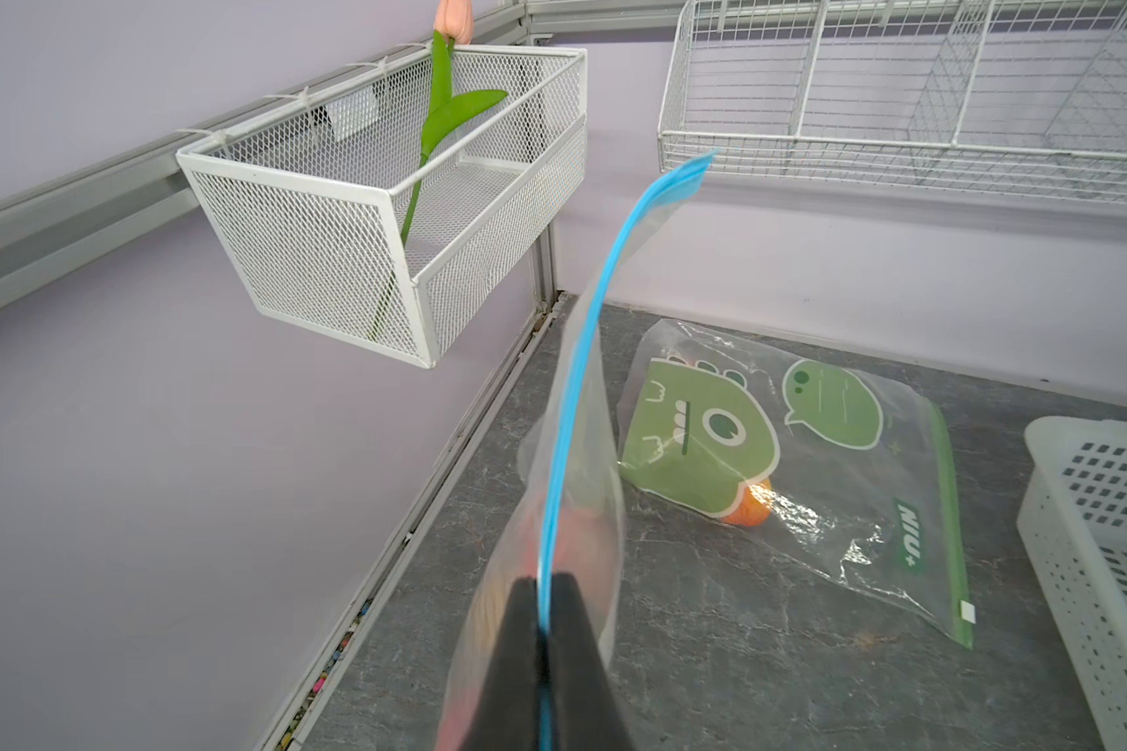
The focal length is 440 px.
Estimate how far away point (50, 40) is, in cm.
22.0
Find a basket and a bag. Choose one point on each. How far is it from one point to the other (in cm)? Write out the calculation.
Basket: at (304, 180), depth ≈ 20.9 cm
Bag: at (798, 448), depth ≈ 45.4 cm
Offset across the image ≈ 41.8 cm
Depth offset = 45.4 - 20.9 = 24.5 cm
Total distance = sqrt(offset across the image^2 + depth offset^2) = sqrt(41.8^2 + 24.5^2) = 48.5 cm
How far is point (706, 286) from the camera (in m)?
0.693
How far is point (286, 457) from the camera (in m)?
0.398
